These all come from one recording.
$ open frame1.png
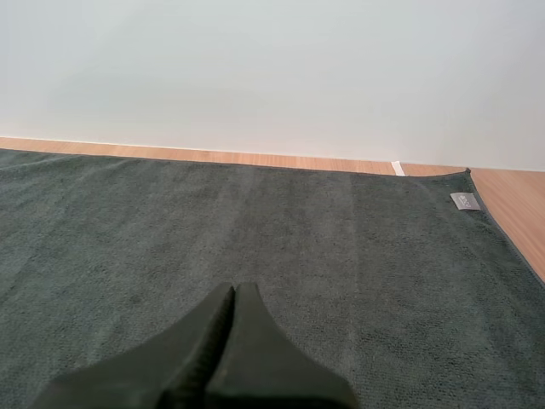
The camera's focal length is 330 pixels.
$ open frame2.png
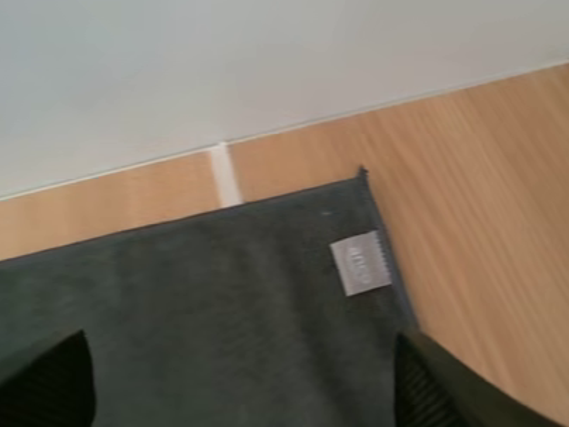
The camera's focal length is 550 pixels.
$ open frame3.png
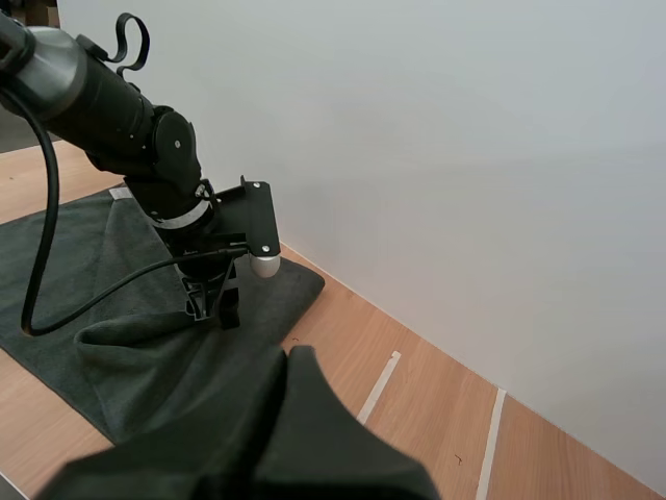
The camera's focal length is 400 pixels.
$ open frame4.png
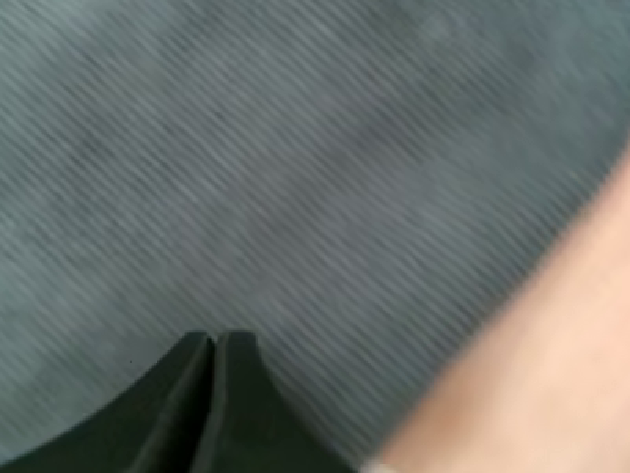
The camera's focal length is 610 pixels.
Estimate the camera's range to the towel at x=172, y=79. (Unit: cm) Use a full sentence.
The camera sees the towel at x=172, y=79 at a depth of 12.4 centimeters.

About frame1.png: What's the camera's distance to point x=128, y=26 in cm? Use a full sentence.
Point x=128, y=26 appears at a camera distance of 38.9 centimeters.

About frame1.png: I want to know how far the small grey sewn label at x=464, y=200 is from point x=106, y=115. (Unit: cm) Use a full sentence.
Taking depth into account, the small grey sewn label at x=464, y=200 and point x=106, y=115 are 48.7 centimeters apart.

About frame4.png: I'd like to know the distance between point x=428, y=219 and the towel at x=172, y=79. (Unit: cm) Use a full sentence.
The vector from point x=428, y=219 to the towel at x=172, y=79 has a length of 6.0 centimeters.

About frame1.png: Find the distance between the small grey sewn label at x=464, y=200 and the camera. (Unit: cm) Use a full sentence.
The distance from the camera to the small grey sewn label at x=464, y=200 is 39.9 centimeters.

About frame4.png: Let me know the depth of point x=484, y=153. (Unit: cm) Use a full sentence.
In camera coordinates, point x=484, y=153 has a depth of 12.7 centimeters.

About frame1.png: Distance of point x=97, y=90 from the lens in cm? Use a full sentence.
As far as I can tell, point x=97, y=90 is 43.9 centimeters from the camera.

